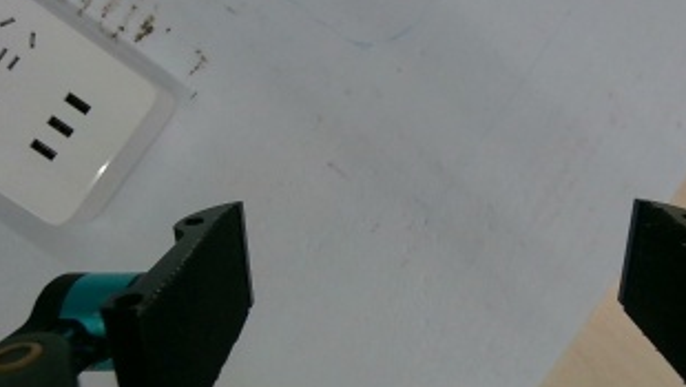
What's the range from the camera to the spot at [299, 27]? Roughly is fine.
276 mm
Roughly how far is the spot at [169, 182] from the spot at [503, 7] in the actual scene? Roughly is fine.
218 mm
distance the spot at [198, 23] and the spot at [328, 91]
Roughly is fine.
81 mm
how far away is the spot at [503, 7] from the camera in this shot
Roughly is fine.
277 mm
